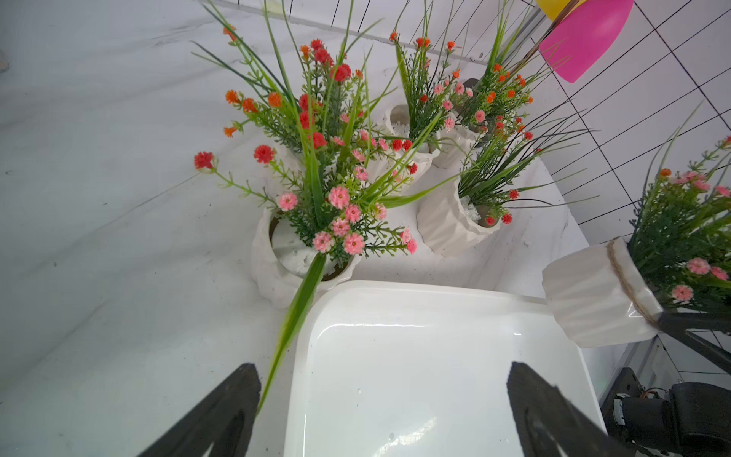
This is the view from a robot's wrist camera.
Which has the larger depth value, pixel <536, 404> or pixel <133, 132>?
=> pixel <133, 132>
Let me check the distance from pixel <133, 132> to pixel <536, 404>. In centimetres, please.
=> 35.2 centimeters
I'd like the distance from the camera to pixel <423, 91>. In centimetres, please.
=> 29.1 centimeters
Pixel <168, 26> and pixel <571, 177>: which is further from the camera?
=> pixel <571, 177>
Of the two, pixel <199, 291> and pixel <323, 90>, which is closest to the camera?
=> pixel <323, 90>
distance from pixel <199, 291> to pixel <323, 90>? In centimetres, please.
=> 18.9 centimeters
how far is pixel <423, 91> from pixel <168, 26> in real life
In centimetres, please.
=> 30.8 centimeters
